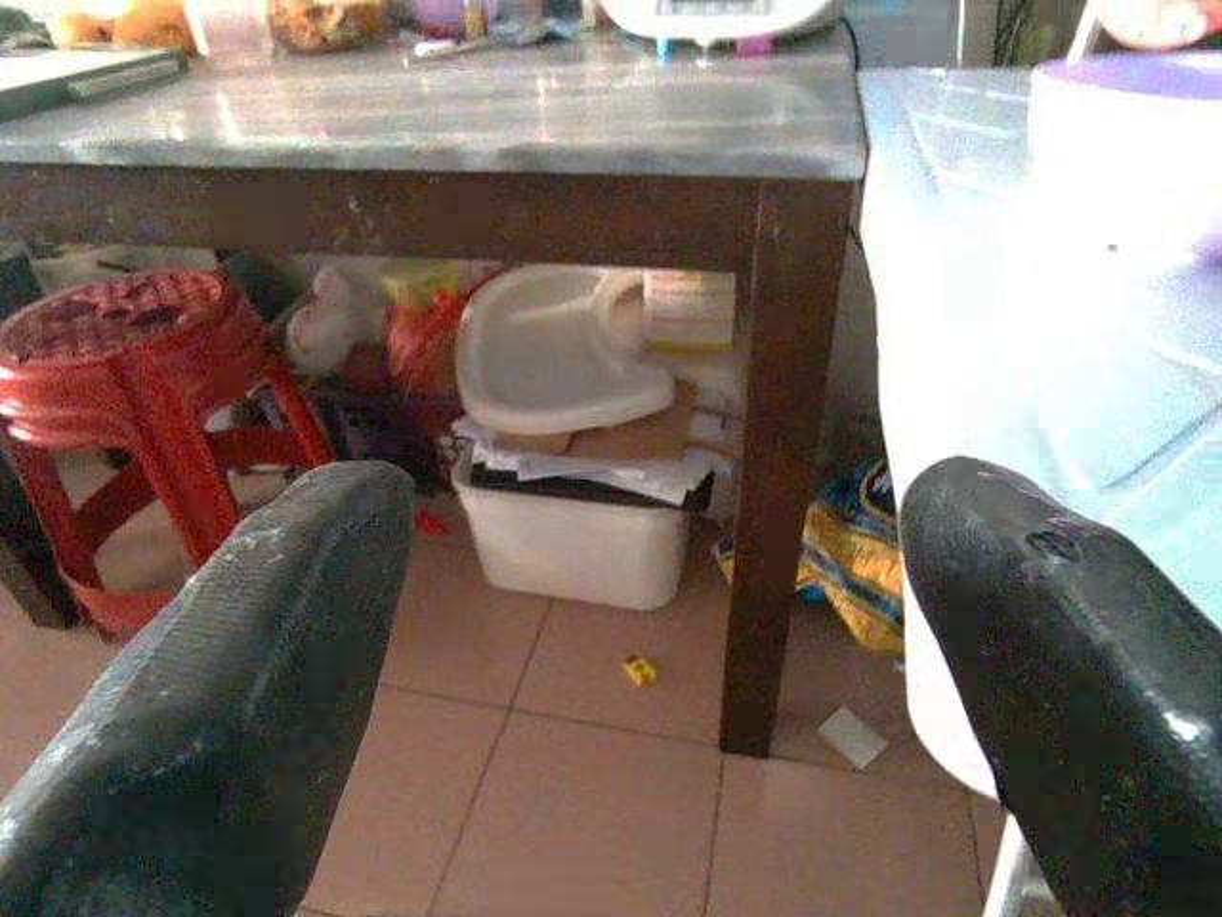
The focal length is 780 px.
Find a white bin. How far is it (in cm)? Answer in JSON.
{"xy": [548, 545], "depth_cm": 106.6}
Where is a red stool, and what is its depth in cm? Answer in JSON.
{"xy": [128, 362], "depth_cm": 85.1}
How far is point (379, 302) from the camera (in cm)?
127.1
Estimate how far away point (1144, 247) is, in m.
0.313
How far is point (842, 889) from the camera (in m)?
0.817
